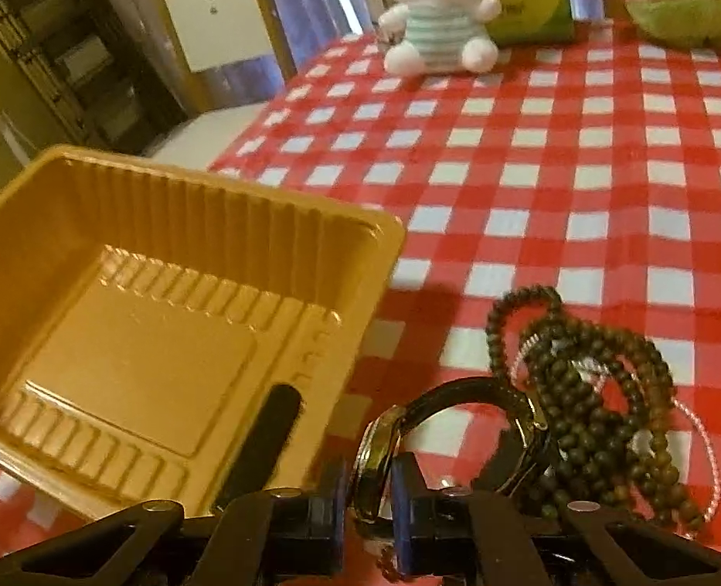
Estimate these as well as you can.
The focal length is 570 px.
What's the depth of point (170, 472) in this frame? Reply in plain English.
It's about 284 mm away.

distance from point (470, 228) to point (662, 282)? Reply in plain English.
They're about 134 mm apart.

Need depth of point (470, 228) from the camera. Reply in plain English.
Close to 380 mm.

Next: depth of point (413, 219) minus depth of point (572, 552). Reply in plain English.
329 mm.

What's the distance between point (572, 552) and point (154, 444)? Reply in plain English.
I get 268 mm.

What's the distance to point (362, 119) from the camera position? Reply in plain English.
About 541 mm.

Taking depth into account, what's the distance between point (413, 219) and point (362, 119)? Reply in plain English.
I'd say 182 mm.

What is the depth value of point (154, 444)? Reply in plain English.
Depth: 297 mm.

